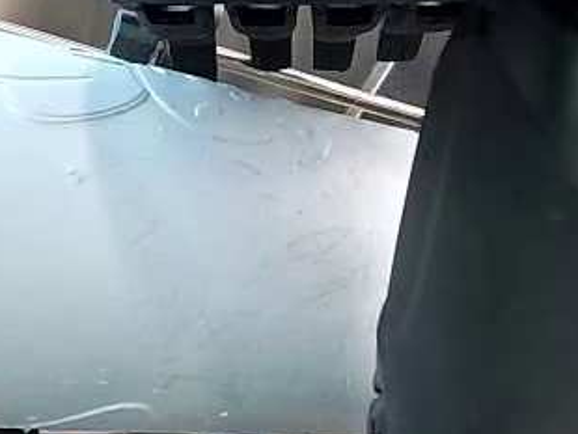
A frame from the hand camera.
Input: Tell me how far into the scene the spot at pixel (6, 347) sits, measured from the camera. (in meters)
Output: 0.077 m
Input: Is the spot at pixel (250, 408) less than 0.05 m away from where the picture was taken? Answer yes or no.
Output: no
Input: How far is the spot at pixel (53, 243) from me, looking through this camera? (in meters)
Output: 0.076 m
Input: So how far is the spot at pixel (53, 243) from the spot at pixel (435, 176)? (in meters)
Output: 0.051 m
Input: How far is it from the spot at pixel (401, 131) over to the spot at pixel (40, 256)? (in meters)
Output: 0.067 m
Input: Is the spot at pixel (401, 131) more distant from the camera than 0.2 m? Answer yes or no.
Output: no
